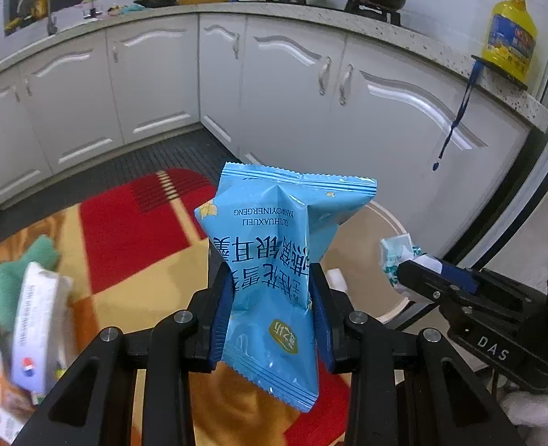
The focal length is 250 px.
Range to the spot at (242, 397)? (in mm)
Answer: about 169 millimeters
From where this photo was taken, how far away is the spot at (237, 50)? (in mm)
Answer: about 792 millimeters
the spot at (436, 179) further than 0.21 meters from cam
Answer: yes
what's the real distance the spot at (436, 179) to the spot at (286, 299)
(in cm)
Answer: about 48.9 centimeters
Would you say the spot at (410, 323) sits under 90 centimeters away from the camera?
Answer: yes
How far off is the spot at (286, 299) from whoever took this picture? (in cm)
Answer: about 10.9 centimeters
